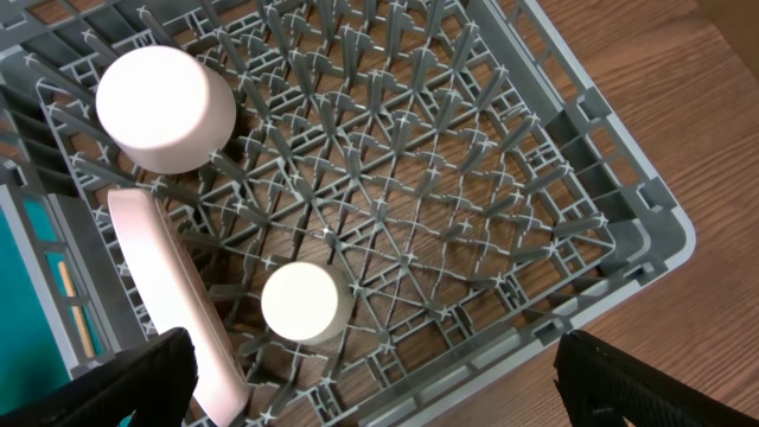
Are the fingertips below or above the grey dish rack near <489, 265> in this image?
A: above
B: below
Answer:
B: below
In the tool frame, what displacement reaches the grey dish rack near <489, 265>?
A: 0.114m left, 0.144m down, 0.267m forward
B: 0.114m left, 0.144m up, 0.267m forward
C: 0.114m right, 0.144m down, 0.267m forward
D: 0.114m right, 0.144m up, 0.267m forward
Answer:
C: 0.114m right, 0.144m down, 0.267m forward
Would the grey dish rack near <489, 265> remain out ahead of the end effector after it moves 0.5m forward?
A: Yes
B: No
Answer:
B: No
